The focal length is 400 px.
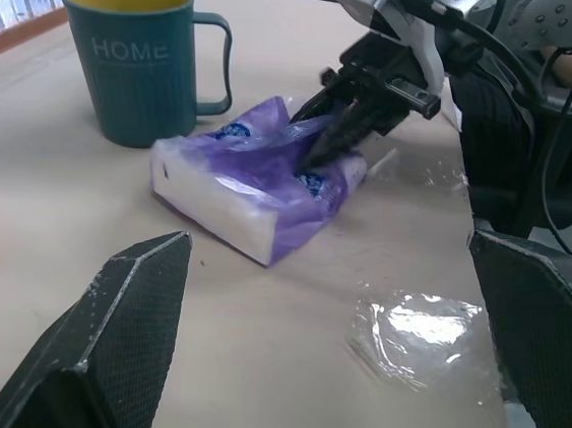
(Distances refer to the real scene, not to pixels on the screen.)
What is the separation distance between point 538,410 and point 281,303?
0.423ft

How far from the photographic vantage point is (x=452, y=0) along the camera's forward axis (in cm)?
23.0

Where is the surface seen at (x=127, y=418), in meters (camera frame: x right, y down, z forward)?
(-0.026, 0.034, 0.065)

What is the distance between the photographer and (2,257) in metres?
0.200

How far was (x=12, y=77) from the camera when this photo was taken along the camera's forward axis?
0.351 m

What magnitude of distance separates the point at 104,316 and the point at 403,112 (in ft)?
0.742

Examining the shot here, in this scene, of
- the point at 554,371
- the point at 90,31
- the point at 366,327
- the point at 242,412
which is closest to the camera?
the point at 554,371

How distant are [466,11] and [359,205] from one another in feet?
0.436

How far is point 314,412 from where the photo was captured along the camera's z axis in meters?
0.152

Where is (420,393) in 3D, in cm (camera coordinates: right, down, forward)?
(5.6, 7.5, 16.2)

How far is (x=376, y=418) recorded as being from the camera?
0.153m

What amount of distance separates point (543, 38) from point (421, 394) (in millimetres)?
249

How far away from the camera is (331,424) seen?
14.9 cm

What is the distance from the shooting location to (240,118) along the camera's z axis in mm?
254

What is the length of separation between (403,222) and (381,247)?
0.029 m

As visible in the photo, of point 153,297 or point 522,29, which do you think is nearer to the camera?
point 153,297

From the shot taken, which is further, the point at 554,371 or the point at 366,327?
the point at 366,327

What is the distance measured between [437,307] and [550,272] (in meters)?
0.136

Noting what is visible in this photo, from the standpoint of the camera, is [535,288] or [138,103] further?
[138,103]

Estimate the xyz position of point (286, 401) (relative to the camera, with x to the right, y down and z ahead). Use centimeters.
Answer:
(0.0, 7.4, 15.4)

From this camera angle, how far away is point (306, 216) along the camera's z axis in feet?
0.730

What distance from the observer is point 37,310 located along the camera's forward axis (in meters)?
0.179

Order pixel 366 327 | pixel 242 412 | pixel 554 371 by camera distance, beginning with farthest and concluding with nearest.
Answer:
pixel 366 327
pixel 242 412
pixel 554 371
